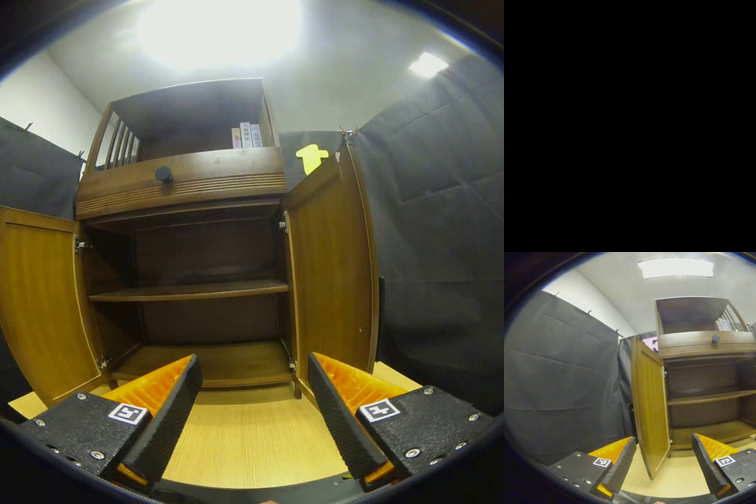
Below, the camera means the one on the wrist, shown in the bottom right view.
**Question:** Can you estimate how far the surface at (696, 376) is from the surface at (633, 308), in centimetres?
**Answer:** 267cm

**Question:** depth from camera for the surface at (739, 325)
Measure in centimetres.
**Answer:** 41cm

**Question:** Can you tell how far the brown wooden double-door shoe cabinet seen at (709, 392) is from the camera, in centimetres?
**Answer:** 69cm

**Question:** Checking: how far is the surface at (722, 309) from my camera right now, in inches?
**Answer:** 21in

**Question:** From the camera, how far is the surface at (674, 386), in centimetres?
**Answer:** 82cm

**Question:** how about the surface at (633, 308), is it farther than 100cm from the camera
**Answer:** yep

